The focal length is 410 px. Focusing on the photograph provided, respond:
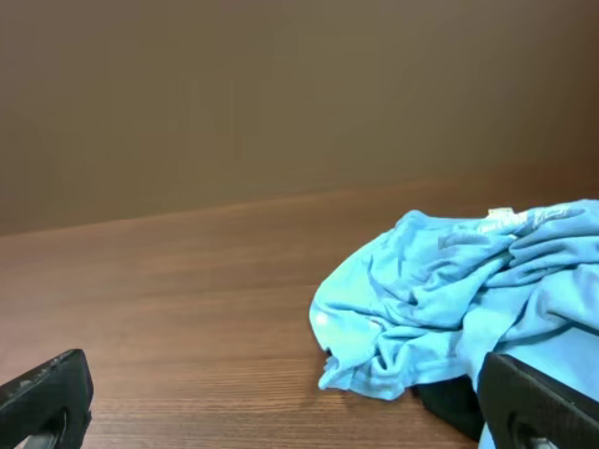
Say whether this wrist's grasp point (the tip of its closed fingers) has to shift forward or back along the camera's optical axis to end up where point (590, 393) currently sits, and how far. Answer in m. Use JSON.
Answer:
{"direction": "forward", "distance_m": 0.115}

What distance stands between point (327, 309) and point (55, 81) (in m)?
0.516

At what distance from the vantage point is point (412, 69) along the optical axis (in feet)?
1.736

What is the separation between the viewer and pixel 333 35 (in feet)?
1.691

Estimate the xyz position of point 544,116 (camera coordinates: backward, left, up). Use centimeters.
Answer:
(-54.6, -33.1, 14.6)

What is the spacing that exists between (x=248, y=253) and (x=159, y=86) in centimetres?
27.6

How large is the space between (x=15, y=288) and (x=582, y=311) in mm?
629

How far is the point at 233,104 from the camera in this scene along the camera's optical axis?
57.1cm

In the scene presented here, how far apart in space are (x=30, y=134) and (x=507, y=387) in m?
0.728

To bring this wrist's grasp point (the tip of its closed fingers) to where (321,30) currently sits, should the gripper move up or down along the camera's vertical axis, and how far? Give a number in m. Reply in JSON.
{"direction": "up", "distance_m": 0.282}

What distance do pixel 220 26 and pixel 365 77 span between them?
201 mm

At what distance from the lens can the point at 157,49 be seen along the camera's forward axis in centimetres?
54.2

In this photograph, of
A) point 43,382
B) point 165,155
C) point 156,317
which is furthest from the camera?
point 165,155

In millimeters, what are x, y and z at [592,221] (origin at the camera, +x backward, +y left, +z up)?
(-258, -186, 2)

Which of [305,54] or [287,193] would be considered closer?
[305,54]

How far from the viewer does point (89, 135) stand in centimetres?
61.2

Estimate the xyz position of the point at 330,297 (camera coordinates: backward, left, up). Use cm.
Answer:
(-38.5, -2.9, -6.9)

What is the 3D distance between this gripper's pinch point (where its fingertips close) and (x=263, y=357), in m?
0.266

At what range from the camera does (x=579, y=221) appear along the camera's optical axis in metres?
0.261

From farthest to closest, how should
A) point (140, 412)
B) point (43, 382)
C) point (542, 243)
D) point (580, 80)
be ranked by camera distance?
1. point (580, 80)
2. point (140, 412)
3. point (542, 243)
4. point (43, 382)

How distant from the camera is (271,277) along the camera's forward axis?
45.0 cm

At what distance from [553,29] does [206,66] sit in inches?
17.37

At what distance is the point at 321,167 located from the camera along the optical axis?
0.609 m

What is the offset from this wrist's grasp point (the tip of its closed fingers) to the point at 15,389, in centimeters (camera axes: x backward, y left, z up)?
(2.5, 4.9, 0.5)

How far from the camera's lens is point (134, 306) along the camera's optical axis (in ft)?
1.477

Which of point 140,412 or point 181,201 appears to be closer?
point 140,412

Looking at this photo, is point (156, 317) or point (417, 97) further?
point (417, 97)
